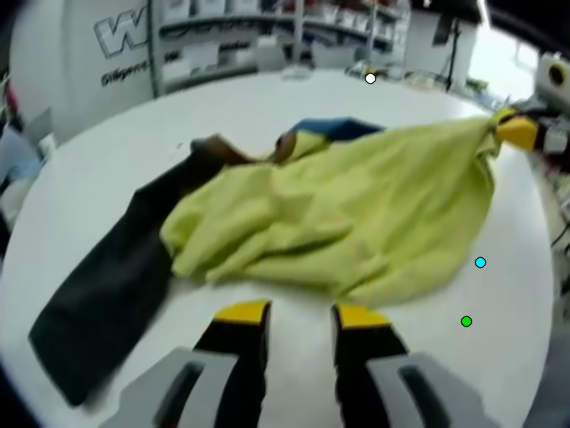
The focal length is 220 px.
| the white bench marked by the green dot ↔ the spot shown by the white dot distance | 124.5 cm |
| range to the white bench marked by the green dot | 12.0 cm |
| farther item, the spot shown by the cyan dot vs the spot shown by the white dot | the spot shown by the white dot |
